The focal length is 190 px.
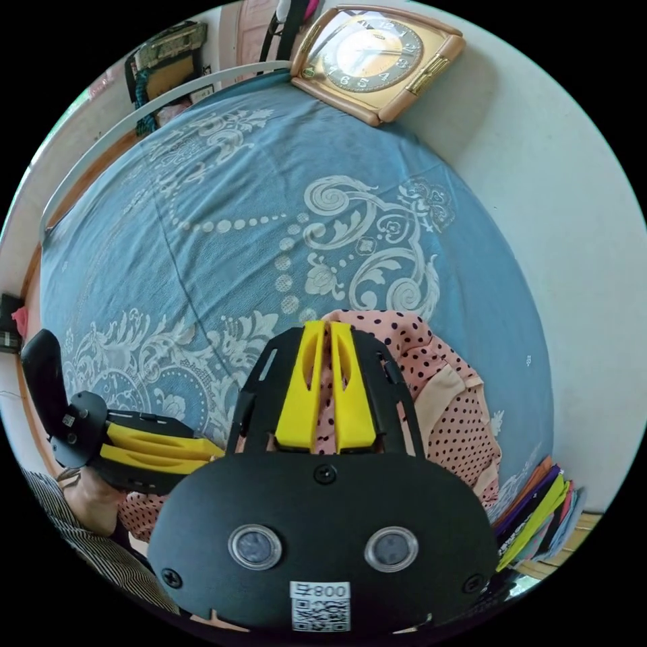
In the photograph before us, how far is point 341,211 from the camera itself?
0.813 ft

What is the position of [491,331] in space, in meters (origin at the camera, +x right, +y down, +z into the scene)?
(0.308, 0.006, 0.271)

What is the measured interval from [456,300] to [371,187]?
0.236 metres

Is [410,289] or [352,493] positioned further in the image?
[410,289]

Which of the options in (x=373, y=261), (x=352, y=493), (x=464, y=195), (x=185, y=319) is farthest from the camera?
(x=464, y=195)

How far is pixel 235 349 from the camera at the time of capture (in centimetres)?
20.9

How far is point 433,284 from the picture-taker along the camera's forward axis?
0.849ft

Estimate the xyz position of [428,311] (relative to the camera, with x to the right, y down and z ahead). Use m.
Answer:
(0.151, -0.026, 0.253)

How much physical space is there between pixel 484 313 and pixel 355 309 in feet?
0.837

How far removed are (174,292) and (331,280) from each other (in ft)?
0.699

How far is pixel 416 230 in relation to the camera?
0.869 ft

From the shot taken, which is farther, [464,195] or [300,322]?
[464,195]

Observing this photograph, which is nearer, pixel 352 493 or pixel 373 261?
pixel 352 493

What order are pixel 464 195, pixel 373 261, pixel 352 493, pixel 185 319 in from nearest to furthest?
pixel 352 493 < pixel 185 319 < pixel 373 261 < pixel 464 195

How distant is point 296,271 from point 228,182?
0.658 feet

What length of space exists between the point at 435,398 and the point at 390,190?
1.136ft

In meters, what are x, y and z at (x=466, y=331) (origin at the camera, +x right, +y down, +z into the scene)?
(0.231, 0.005, 0.260)

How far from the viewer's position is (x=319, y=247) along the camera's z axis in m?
0.238

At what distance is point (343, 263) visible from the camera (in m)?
0.241

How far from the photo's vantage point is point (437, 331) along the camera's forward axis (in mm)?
252

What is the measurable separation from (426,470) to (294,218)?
0.943 ft

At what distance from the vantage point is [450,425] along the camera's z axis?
0.241 m

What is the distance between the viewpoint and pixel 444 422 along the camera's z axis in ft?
0.788
